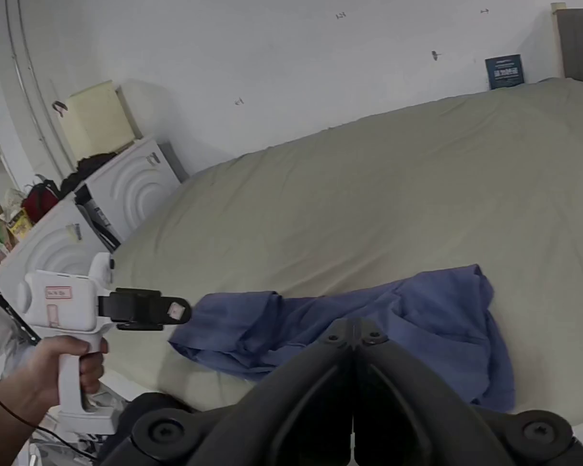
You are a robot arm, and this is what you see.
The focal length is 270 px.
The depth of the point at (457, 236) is 0.360 meters.
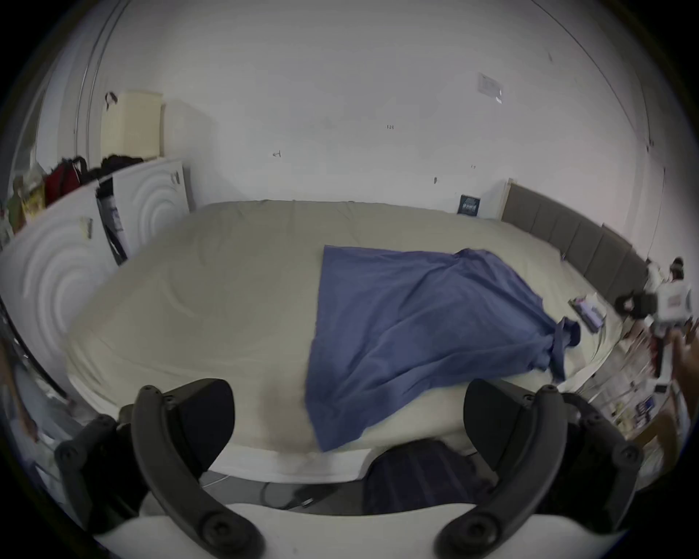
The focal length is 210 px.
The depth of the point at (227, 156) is 0.930 meters.
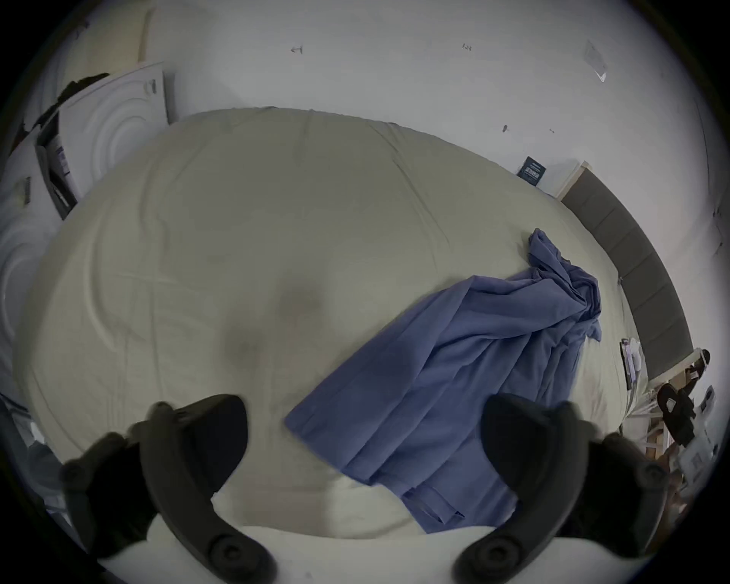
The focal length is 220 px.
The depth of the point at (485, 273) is 0.281 meters.
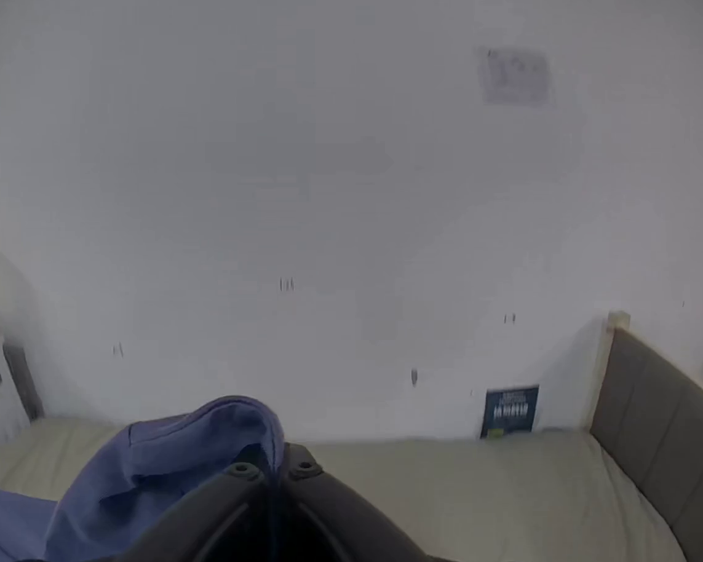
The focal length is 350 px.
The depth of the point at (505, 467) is 0.806 meters.
